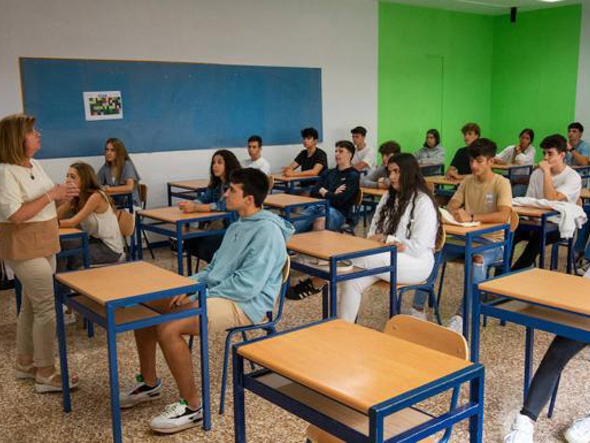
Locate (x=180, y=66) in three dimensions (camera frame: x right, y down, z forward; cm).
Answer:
(-122, -166, 677)

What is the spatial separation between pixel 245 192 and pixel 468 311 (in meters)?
1.61

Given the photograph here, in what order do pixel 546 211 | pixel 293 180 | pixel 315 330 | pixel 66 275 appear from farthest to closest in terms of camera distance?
1. pixel 293 180
2. pixel 546 211
3. pixel 66 275
4. pixel 315 330

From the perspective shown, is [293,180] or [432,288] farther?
[293,180]

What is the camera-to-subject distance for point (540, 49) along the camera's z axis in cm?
947

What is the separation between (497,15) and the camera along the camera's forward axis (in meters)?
9.99

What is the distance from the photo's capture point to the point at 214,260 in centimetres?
304

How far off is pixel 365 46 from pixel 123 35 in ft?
11.1

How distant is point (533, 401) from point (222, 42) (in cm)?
551

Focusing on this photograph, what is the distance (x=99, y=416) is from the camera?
2.95 meters

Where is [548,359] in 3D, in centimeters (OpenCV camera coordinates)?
(106, 58, 262)

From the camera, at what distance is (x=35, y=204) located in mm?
3012

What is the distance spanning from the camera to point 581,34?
352 inches

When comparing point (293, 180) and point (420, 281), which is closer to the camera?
point (420, 281)

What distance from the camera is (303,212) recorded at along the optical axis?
548 cm

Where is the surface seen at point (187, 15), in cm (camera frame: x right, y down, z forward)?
(-115, -219, 672)

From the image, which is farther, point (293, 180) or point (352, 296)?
point (293, 180)

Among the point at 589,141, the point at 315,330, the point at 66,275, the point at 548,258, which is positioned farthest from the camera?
the point at 589,141

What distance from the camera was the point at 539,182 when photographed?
4.88 metres

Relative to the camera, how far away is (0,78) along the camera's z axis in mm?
5753

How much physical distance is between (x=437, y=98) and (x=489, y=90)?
4.12 feet

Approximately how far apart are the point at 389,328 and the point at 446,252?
1.88 metres

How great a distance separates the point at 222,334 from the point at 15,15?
3.79 metres
